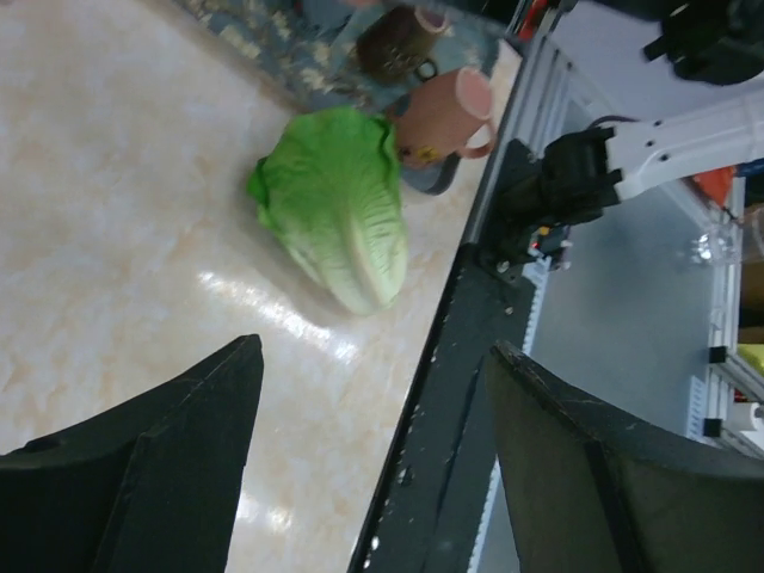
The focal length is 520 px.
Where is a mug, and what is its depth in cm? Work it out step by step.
Position in the image: (439, 114)
Opposite edges: (431, 79), (454, 152)
Size in pixels = sqrt((454 - 431)^2 + (152 - 79)^2) = 77 px
Real size: about 7.4 cm
Depth = focal length * real size / size in pixels = 520 * 7.4 / 77 = 50.0 cm
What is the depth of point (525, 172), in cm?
66.1
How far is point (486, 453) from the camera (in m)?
0.544
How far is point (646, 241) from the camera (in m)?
0.797
